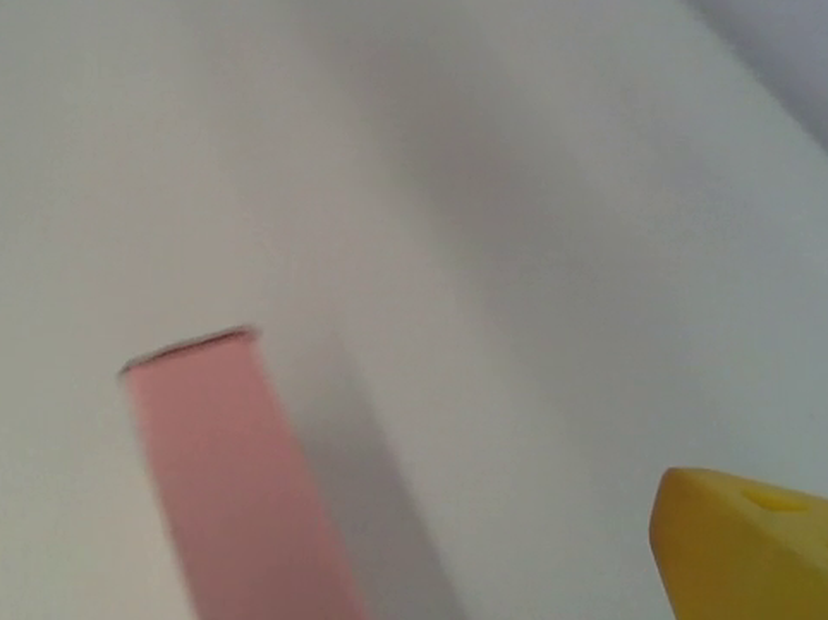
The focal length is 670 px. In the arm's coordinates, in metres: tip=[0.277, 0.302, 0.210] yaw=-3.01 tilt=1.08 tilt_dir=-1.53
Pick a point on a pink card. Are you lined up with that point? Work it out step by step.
Pink card: at (255, 534)
Spot straight below the gripper: (266, 595)
Error right in the picture ≈ -0.003 m
Error up in the picture ≈ 0.015 m
Picture right, in the arm's axes = (cos(yaw), sin(yaw)) = (cos(-3.01), sin(-3.01)) = (-0.991, -0.131)
Picture up, in the arm's axes = (-sin(yaw), cos(yaw)) = (0.131, -0.991)
Move = error right × picture right + error up × picture up = -0.003 × (-0.991, -0.131) + 0.015 × (0.131, -0.991) = (0.005, -0.014) m
New position = tip + move = (0.277, 0.302) + (0.005, -0.014) = (0.282, 0.288) m
Length of the move = √(0.005² + (-0.014)²) = 0.015 m
Lined up (within 0.02 m)? 0.015 < 0.02, so yes
